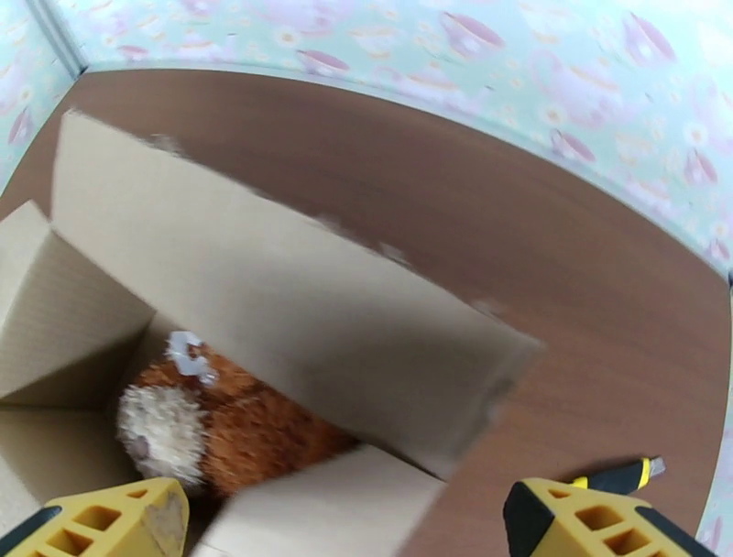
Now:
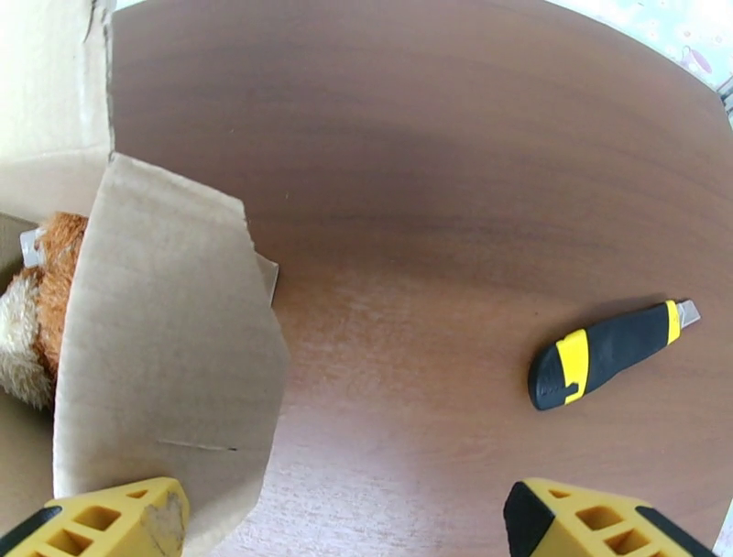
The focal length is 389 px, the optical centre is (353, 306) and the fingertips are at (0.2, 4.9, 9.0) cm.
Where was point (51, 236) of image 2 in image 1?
[222, 366]
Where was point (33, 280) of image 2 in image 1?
[196, 399]
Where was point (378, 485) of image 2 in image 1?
out of view
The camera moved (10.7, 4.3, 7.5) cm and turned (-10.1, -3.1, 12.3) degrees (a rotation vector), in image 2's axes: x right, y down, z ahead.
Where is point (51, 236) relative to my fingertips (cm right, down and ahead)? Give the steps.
In image 1: (222, 366)
Lens distortion: too large to triangulate
Depth by eye ~ 15.5 cm
Right of the camera ~ -16.3 cm
Down from the camera ~ -3.8 cm
From the fingertips = (right, down, depth) - fingertips = (-16.3, -3.8, 15.5) - (0.2, 4.9, 9.0) = (-16.5, -8.7, 6.5) cm
Between the fingers? no
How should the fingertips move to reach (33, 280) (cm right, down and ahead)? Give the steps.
In image 1: (196, 399)
Lens distortion: too large to triangulate
Depth by eye ~ 15.3 cm
Right of the camera ~ -17.6 cm
Down from the camera ~ -1.4 cm
From the fingertips = (right, down, depth) - fingertips = (-17.6, -1.4, 15.3) - (0.2, 4.9, 9.0) = (-17.8, -6.3, 6.3) cm
Between the fingers? no
